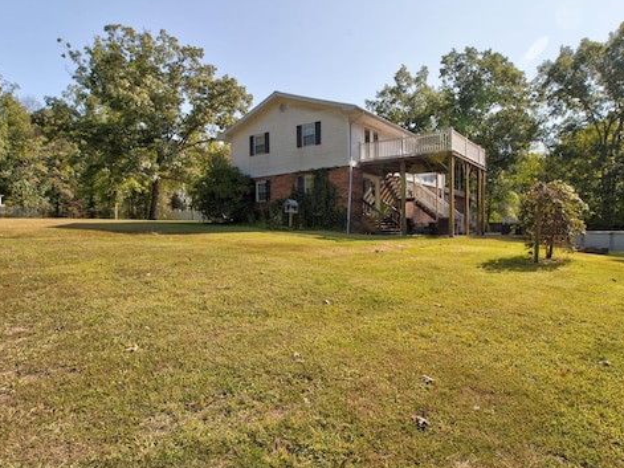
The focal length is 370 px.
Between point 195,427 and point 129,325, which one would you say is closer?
point 195,427

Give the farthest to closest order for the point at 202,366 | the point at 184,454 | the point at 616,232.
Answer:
the point at 616,232 → the point at 202,366 → the point at 184,454

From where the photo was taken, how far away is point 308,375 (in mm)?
3123

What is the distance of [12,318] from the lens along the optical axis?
436 centimetres

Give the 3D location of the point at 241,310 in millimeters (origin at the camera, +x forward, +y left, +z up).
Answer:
(4634, 827, -945)

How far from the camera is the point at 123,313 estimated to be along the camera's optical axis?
4.53 meters

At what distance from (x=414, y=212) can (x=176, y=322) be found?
56.1ft

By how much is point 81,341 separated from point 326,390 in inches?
98.5

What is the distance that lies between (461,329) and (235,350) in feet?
8.12

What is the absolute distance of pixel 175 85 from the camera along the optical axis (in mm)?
26470

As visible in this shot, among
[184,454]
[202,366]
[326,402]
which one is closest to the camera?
[184,454]

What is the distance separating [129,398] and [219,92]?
25665 mm

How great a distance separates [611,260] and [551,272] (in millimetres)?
4303

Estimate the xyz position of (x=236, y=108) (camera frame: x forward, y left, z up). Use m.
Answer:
(26.44, 4.94, 8.53)

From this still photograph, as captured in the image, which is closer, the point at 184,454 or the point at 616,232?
the point at 184,454

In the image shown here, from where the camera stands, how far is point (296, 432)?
2434mm

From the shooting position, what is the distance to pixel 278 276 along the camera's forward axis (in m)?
6.21

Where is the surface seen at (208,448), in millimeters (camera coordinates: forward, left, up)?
(2337, 625, -1331)

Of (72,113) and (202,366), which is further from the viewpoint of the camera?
(72,113)

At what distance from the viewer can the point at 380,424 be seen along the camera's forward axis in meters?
2.48

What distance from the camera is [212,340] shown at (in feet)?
12.5

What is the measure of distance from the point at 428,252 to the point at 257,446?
803 cm

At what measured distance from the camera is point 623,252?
532 inches
